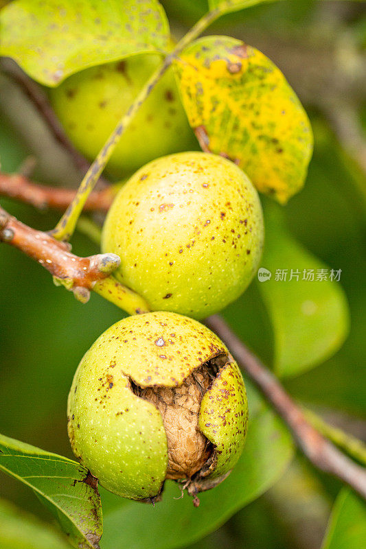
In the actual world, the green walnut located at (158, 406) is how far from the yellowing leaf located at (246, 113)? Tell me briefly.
8.7 cm or so.

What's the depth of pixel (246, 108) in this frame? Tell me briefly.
Depth: 21.8 cm.

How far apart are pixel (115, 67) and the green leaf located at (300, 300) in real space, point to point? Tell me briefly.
Estimated: 9.9 cm.

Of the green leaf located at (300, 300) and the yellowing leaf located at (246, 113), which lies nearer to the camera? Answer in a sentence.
The yellowing leaf is nearer.

